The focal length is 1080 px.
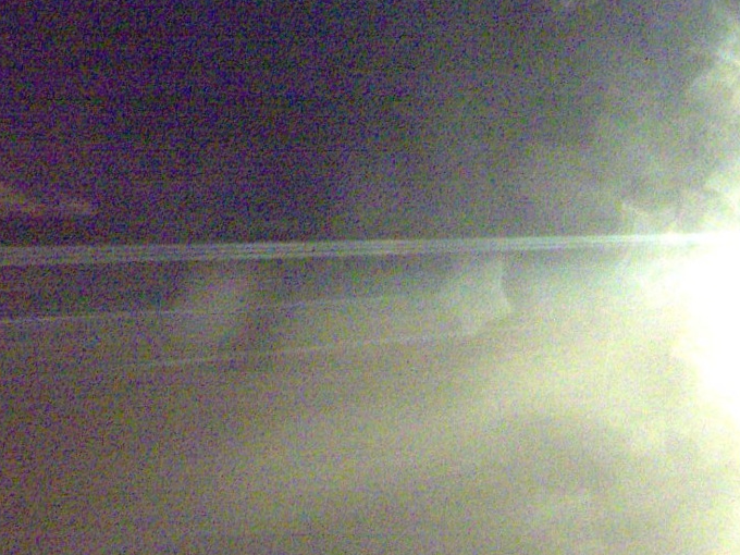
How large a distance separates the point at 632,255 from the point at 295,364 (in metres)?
19.8

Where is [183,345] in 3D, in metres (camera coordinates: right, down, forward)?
(-1.88, 0.65, 10.98)

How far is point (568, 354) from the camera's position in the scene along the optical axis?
34.9 feet

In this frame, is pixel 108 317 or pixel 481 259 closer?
pixel 108 317

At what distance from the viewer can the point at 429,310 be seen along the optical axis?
14867mm

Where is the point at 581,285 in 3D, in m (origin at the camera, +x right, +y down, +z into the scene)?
(3.84, 0.13, 19.66)

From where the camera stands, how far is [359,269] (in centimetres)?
2201

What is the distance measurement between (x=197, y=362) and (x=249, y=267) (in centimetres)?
1058

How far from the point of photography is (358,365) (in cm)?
980

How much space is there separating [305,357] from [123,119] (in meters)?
24.8

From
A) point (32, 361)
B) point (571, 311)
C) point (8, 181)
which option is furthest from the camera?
point (8, 181)

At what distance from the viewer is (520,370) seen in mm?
9674

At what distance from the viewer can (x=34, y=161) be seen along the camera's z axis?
2850cm

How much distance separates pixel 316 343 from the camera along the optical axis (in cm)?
1132

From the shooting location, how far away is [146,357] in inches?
408

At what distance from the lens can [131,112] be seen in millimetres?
33820

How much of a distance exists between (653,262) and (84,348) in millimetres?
19145

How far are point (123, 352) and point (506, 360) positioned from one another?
371 cm

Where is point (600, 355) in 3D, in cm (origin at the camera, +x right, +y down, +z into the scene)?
(224, 72, 1057)

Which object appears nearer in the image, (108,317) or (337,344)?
(337,344)

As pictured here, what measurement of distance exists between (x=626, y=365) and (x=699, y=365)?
753 millimetres

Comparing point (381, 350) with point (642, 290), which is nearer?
point (381, 350)

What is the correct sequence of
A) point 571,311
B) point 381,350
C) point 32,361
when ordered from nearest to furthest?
point 32,361
point 381,350
point 571,311
